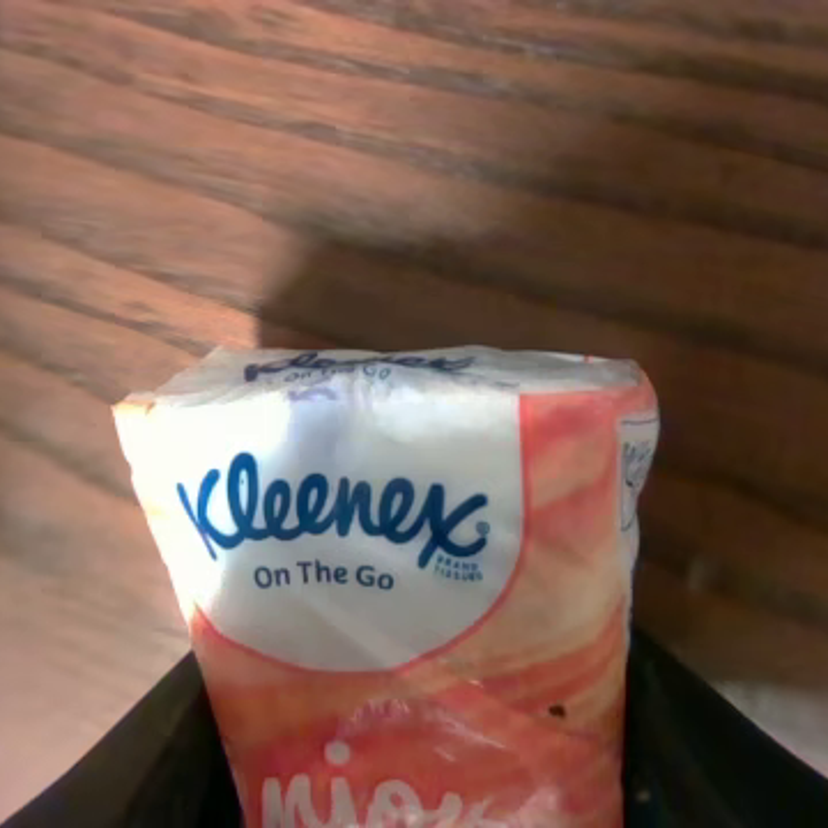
[request] How do I reposition the tool tip sideways and up or down so it's aimed at the packet at (392, 493)? Give it in m. Digits only. Use signs: + is left and down.
[reply] [0.001, -0.035]
